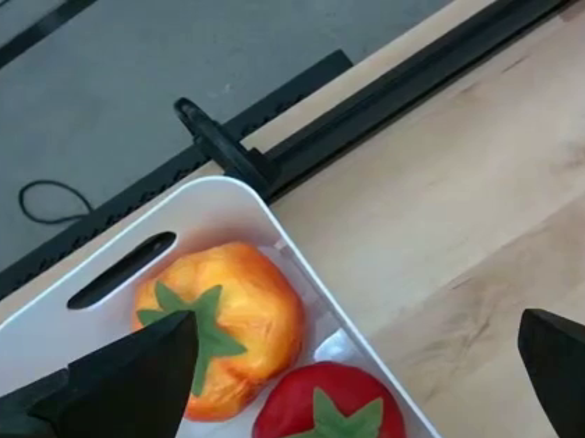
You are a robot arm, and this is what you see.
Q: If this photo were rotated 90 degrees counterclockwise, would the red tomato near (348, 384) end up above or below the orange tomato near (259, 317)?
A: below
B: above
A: B: above
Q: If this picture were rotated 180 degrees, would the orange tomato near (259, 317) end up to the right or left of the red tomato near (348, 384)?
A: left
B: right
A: B: right
